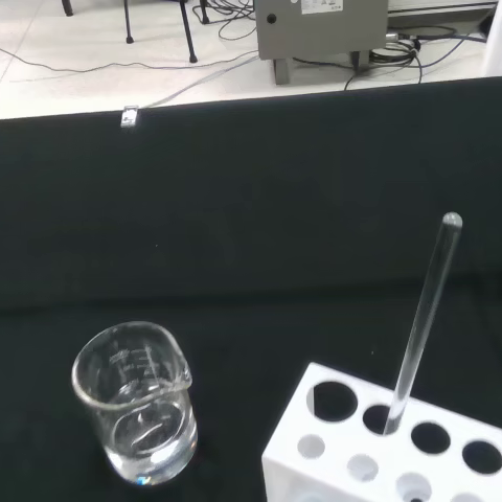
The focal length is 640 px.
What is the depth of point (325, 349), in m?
0.520
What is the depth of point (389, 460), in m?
0.354
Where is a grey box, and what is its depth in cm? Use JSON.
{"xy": [321, 25], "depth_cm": 218.5}
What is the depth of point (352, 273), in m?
0.580
